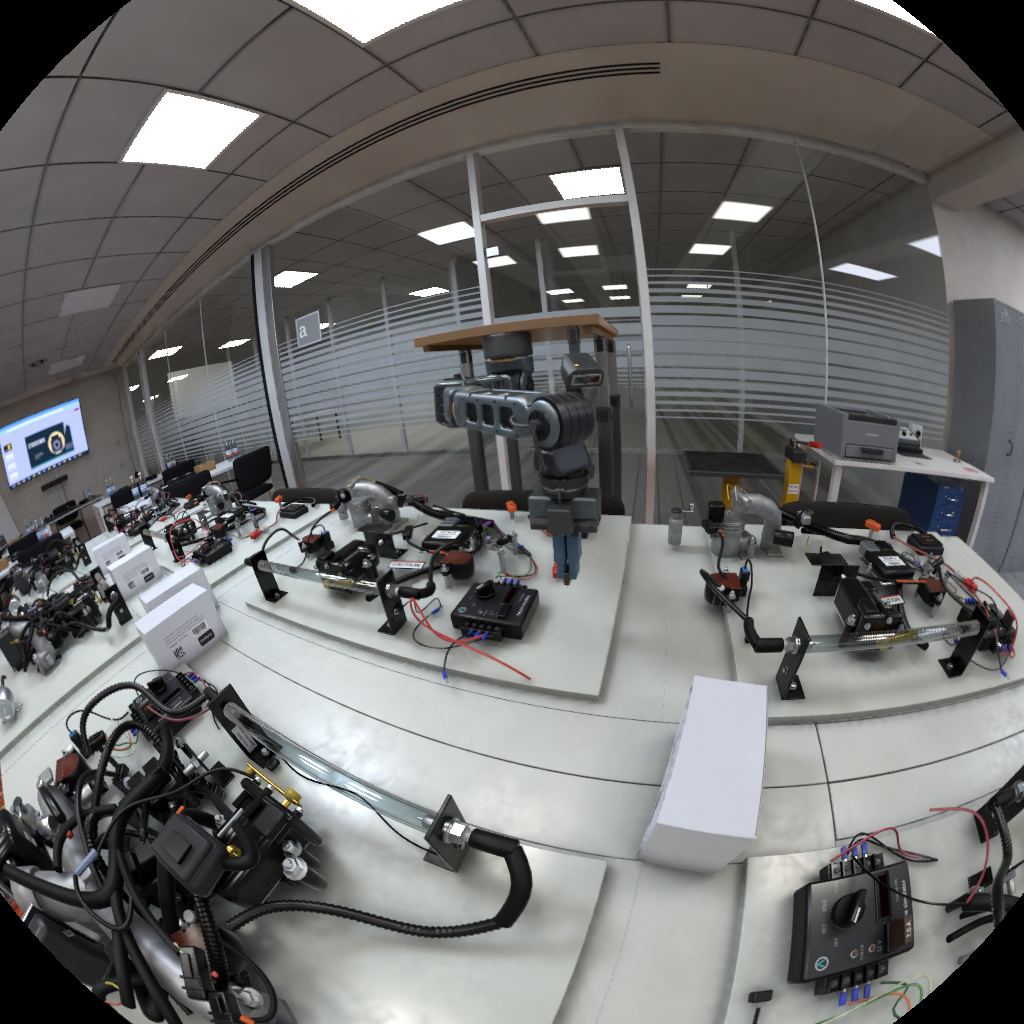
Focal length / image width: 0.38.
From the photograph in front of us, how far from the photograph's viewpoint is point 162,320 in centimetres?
302.0

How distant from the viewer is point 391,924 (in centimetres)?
17.7

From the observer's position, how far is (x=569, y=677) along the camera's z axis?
1.636 feet

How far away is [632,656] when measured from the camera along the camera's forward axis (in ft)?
1.766

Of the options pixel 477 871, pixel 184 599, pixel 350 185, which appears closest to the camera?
pixel 477 871

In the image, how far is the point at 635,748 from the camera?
387mm

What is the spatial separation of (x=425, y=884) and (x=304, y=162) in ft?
9.802

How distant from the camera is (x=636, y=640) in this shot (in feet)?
1.870

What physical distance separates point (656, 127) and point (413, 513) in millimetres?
2554

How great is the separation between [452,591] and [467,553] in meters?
0.084

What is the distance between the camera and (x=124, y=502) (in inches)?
101.95

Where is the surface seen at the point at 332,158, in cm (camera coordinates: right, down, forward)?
(-110.3, -217.3, 146.1)

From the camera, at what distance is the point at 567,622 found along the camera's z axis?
0.614 metres

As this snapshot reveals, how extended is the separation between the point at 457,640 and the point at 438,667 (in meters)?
0.054

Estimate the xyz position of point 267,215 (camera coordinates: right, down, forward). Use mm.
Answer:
(-1868, -2266, 1890)

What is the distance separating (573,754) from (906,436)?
258.5 cm

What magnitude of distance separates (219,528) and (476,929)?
54.19 inches

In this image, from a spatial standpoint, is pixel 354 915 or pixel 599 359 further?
pixel 599 359

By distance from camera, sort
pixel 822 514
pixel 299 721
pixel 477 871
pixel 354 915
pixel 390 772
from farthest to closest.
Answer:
pixel 822 514 > pixel 299 721 > pixel 390 772 > pixel 477 871 > pixel 354 915

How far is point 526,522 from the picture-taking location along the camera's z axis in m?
1.010

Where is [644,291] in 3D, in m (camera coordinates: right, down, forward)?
(0.740, -1.231, 1.818)

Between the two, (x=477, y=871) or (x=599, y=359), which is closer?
(x=477, y=871)

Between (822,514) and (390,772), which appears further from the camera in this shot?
(822,514)
